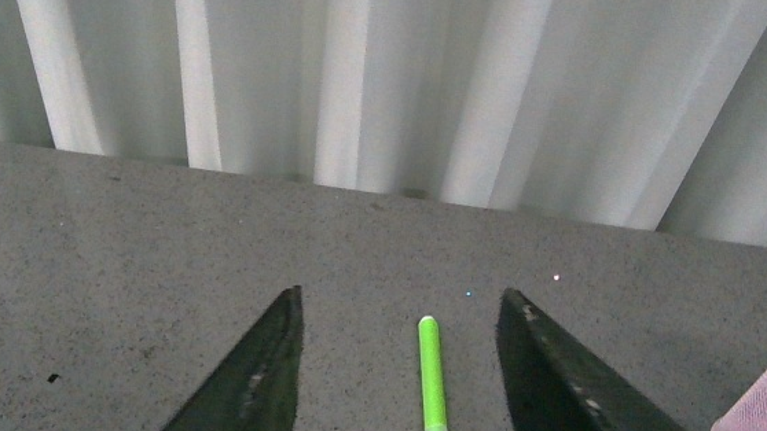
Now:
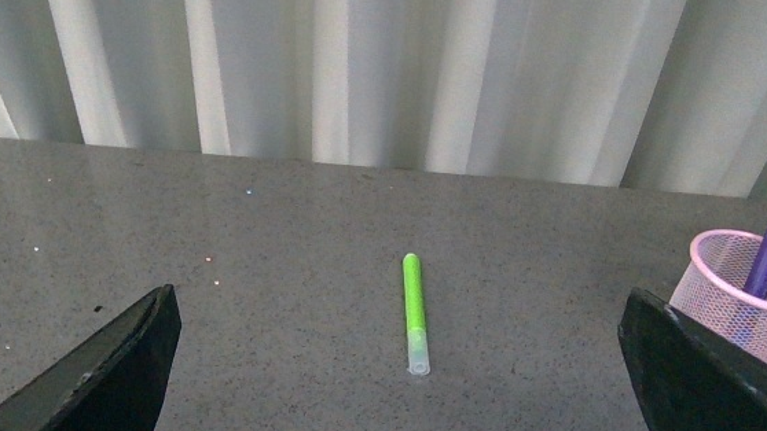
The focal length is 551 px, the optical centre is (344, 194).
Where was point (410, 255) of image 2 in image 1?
[427, 318]
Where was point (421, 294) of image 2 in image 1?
[440, 372]
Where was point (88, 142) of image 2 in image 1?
[58, 146]
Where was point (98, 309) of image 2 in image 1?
[53, 378]
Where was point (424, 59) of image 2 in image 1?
[449, 77]
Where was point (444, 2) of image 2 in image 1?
[480, 14]
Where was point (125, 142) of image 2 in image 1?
[101, 148]
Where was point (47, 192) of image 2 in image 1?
[5, 211]
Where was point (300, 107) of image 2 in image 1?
[303, 122]
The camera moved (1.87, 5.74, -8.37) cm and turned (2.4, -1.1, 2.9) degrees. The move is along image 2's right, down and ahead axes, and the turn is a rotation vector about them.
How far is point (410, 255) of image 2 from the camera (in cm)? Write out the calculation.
Match in image 1: (427, 318)
Lens distortion: small
Corrected for the turn = (427, 318) rotated by (-2.4, 1.1, -2.9) degrees = (446, 338)
Shift in y = 338 − 255 = 83 px
Pixels from centre = 338 − 194 = 144 px
Depth = (focal length × move down − pixels from centre × move ahead) ÷ shift = (551 × 5.74 − 144 × (-8.37)) ÷ 83 = (3162.74 − (-1205.28)) ÷ 83 = 4368.02 ÷ 83 = 52.6 cm
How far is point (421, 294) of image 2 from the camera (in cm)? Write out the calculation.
Match in image 1: (440, 372)
Lens distortion: small
Corrected for the turn = (440, 372) rotated by (-2.4, 1.1, -2.9) degrees = (462, 393)
Shift in y = 393 − 294 = 99 px
Pixels from centre = 393 − 194 = 199 px
Depth = (focal length × move down − pixels from centre × move ahead) ÷ shift = (551 × 5.74 − 199 × (-8.37)) ÷ 99 = (3162.74 − (-1665.63)) ÷ 99 = 4828.37 ÷ 99 = 48.8 cm
